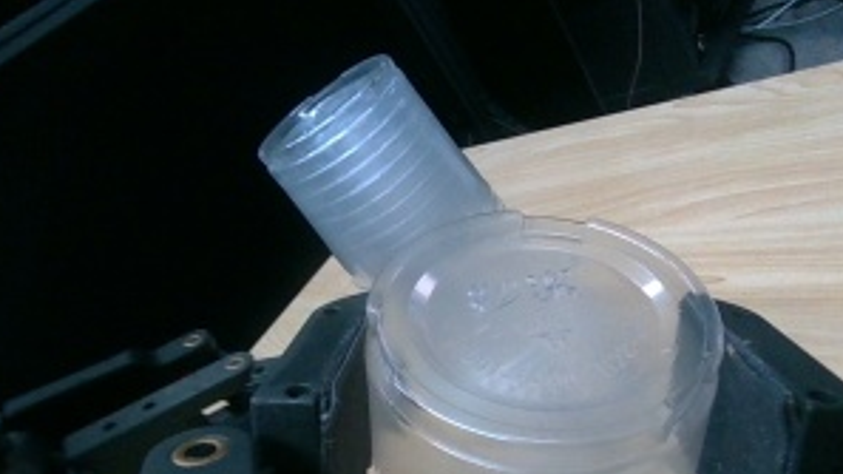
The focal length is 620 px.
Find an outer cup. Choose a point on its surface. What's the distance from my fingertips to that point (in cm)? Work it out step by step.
Where the fingertips would meet: at (515, 349), depth ≈ 11.2 cm
Outer cup: at (546, 333), depth ≈ 8.6 cm
Forward = object depth − fingertip depth = 8.6 − 11.2 = -2.6 cm
Right of the fingertips ≈ 0.2 cm
Down from the fingertips ≈ -0.4 cm
Straight-line distance = √(forward² + right² + down²) = √((-2.6)² + 0.2² + (-0.4)²) = 2.6 cm
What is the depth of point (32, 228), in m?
1.01
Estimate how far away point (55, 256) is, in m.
1.04
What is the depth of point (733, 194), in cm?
34.9
